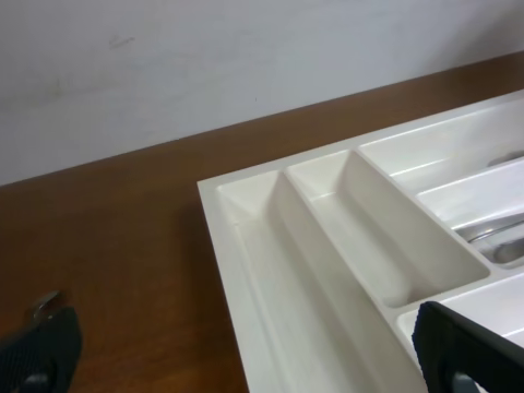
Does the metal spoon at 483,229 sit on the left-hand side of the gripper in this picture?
No
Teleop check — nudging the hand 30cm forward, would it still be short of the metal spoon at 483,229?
No
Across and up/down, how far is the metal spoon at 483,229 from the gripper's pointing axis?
Right 21.1cm and down 9.4cm
